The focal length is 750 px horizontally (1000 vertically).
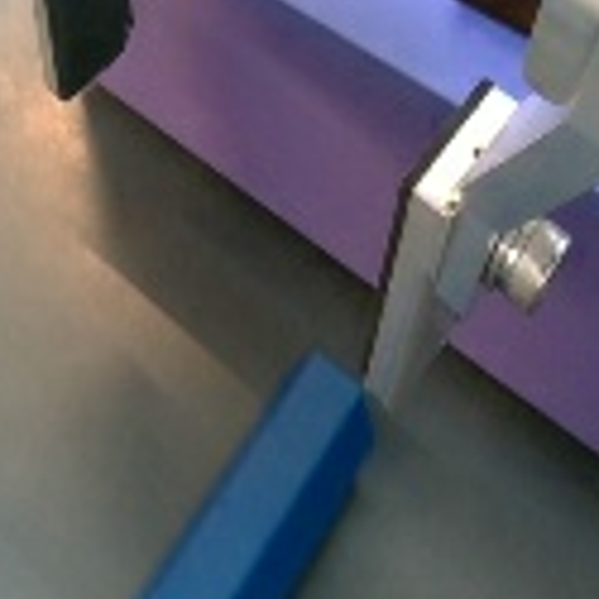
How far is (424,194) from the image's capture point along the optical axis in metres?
0.110

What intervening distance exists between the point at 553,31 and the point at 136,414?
114mm

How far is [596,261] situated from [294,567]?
0.240 feet

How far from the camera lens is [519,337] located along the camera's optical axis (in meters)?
0.173

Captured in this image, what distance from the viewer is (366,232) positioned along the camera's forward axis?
0.609ft

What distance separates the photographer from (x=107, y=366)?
7.08 inches

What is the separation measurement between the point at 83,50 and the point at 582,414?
128 mm

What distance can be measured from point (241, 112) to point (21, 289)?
6.7 cm

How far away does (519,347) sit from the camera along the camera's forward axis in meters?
0.175

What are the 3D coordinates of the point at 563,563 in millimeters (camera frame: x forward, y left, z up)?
(169, -56, -43)

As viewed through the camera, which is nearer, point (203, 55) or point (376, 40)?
point (376, 40)

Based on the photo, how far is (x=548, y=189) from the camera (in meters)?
0.102

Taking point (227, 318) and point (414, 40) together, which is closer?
point (414, 40)

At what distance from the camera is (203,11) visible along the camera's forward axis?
7.13 inches

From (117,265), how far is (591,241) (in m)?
0.112

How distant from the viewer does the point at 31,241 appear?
19.6 centimetres

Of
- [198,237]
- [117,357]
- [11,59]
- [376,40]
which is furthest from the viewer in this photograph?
[11,59]

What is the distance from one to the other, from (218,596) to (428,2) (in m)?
0.104

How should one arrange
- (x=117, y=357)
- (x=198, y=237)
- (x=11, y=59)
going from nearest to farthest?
(x=117, y=357), (x=198, y=237), (x=11, y=59)

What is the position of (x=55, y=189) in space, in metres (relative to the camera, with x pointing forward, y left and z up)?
(0.205, 0.069, 0.024)

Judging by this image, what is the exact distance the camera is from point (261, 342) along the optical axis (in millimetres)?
188

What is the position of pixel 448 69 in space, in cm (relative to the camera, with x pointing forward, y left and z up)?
(15.8, -2.9, 3.5)

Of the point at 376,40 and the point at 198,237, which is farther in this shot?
the point at 198,237
